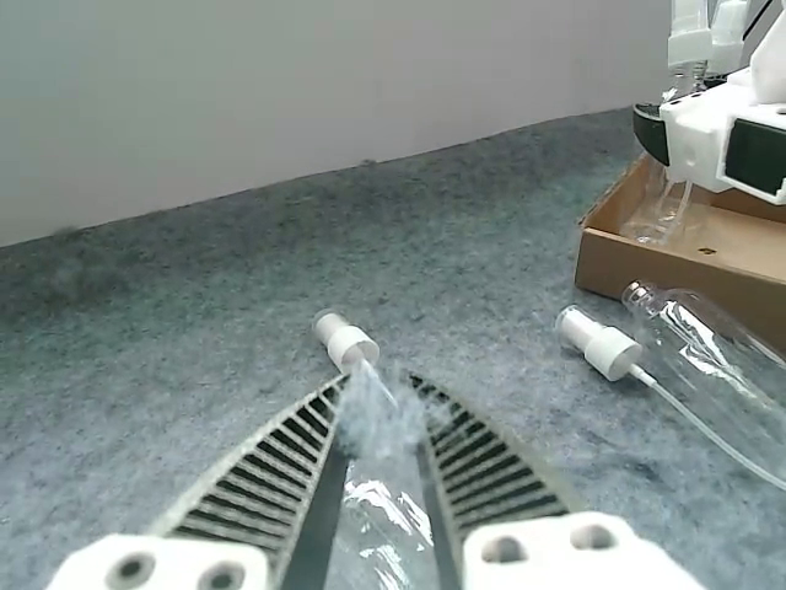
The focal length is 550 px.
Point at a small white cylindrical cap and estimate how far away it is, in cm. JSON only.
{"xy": [348, 344], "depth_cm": 27.8}
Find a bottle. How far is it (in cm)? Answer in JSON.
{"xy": [703, 355], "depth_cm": 28.0}
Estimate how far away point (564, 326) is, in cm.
29.9
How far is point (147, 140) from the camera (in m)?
0.416
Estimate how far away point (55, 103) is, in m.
0.381
